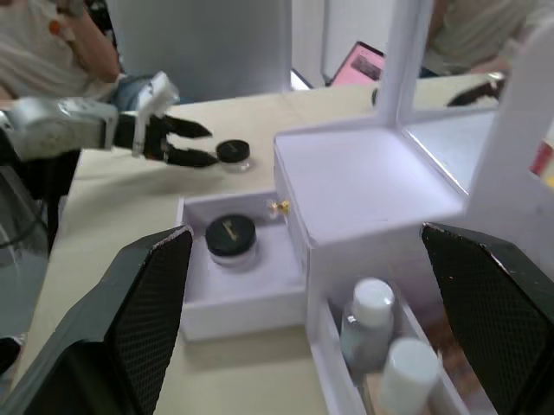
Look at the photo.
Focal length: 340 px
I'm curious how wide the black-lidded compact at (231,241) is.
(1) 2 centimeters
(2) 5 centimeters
(2)

